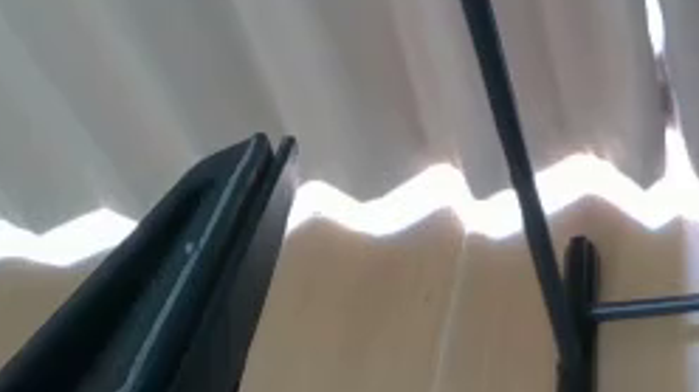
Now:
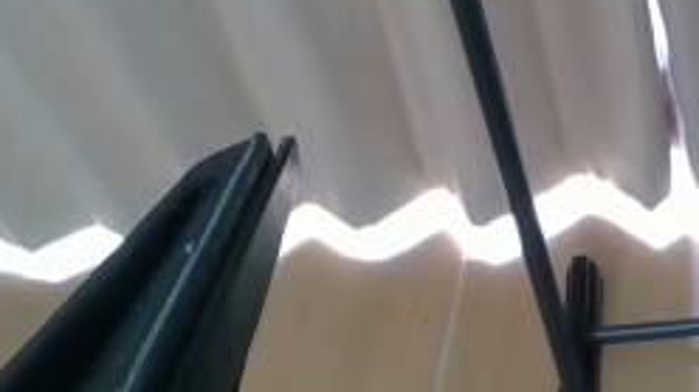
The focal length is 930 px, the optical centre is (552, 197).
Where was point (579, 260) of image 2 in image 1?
[577, 241]
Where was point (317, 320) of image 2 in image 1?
[322, 293]
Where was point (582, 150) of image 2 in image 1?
[581, 130]
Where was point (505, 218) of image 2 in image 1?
[507, 193]
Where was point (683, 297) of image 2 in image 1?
[678, 275]
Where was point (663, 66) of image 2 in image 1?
[659, 51]
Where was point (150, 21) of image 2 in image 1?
[161, 5]
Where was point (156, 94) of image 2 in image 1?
[165, 78]
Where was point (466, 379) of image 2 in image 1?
[467, 355]
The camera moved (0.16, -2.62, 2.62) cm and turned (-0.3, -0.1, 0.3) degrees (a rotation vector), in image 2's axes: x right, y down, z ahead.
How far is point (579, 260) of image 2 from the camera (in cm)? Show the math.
Same point in image 1: (577, 241)
Lens distortion: small
Without the rotation = (577, 241) rotated by (0.3, 0.1, -0.3) degrees = (579, 236)
Parallax in y = 236 - 260 = -24 px
Pixels from centre = 236 - 197 = 39 px
Depth = (focal length * move down - pixels from centre * move ahead) / parallax = (930 * (-2.62) - 39 * 2.62) / (-24) = (-2436.6 - 102.18) / (-24) = -2538.78 / (-24) = 105.8 cm
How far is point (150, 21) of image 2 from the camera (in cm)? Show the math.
Same point in image 1: (161, 5)
Lens distortion: small
Without the rotation = (161, 5) rotated by (0.3, 0.1, -0.3) degrees = (161, 2)
Parallax in y = 2 - 21 = -19 px
Pixels from centre = 2 - 197 = -195 px
Depth = (focal length * move down - pixels from centre * move ahead) / parallax = (930 * (-2.62) - (-195) * 2.62) / (-19) = (-2436.6 - (-510.9)) / (-19) = -1925.7 / (-19) = 101.4 cm
